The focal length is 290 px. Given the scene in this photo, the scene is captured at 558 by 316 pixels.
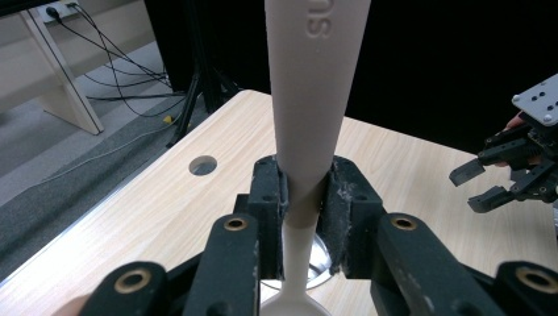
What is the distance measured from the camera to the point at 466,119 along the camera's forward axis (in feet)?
3.79

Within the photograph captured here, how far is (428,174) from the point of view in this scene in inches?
19.04

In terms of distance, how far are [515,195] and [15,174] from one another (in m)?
1.95

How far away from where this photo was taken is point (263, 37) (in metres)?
1.40

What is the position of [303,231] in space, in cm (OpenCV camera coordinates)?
(1.0, 3.0, 11.9)

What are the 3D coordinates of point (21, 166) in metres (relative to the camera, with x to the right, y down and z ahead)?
(-1.338, 0.043, 1.472)

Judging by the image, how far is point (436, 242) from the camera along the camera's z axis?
0.208 ft

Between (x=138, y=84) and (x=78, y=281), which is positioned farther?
(x=138, y=84)

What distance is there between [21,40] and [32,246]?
0.88m

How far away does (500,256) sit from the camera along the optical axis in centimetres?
38.2

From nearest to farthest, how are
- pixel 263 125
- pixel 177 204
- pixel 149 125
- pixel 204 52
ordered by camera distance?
1. pixel 177 204
2. pixel 263 125
3. pixel 204 52
4. pixel 149 125

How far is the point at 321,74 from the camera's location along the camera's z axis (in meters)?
0.06

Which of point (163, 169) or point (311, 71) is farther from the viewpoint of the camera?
point (163, 169)

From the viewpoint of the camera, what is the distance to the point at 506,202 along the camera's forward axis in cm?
33.0

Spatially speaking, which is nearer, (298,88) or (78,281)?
(298,88)

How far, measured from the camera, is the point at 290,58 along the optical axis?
6.2 centimetres

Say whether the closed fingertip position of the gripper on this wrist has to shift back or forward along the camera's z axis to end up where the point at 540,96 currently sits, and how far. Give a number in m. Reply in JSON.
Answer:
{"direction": "forward", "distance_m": 0.178}

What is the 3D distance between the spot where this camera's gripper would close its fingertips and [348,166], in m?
0.02

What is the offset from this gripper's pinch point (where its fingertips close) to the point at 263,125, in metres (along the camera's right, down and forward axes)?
(-0.041, -0.074, 0.472)

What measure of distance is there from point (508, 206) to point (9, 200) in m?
1.82

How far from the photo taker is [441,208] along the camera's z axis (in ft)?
1.43

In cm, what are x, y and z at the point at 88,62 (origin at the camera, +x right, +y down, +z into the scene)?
(-100.4, -50.5, 149.5)

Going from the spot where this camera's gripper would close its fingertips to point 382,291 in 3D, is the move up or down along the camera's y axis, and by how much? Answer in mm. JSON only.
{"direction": "down", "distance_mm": 26}

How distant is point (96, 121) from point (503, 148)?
1.86 meters

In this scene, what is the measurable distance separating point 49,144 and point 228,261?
6.604 feet

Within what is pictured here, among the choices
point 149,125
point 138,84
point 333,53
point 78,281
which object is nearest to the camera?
point 333,53

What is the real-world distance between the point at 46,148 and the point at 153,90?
2.364 ft
